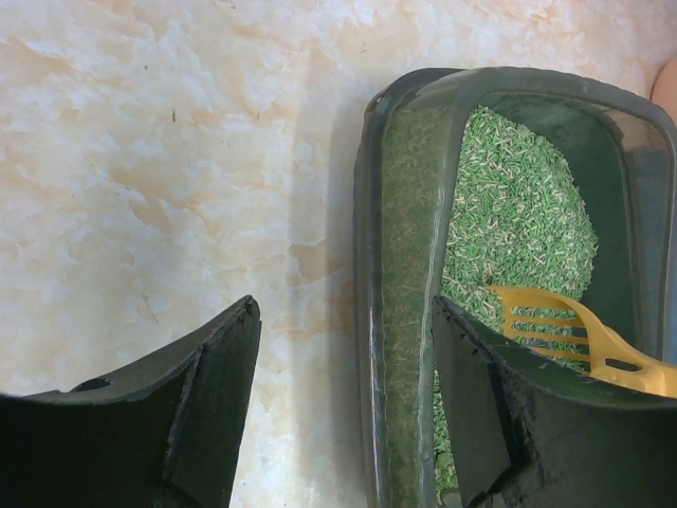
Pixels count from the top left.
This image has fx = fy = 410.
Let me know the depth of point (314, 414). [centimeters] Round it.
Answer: 30
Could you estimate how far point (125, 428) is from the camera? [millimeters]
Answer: 59
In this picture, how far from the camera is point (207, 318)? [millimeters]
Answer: 270
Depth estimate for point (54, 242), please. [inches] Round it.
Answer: 9
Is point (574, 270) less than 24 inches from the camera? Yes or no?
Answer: yes
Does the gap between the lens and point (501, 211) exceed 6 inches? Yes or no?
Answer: yes
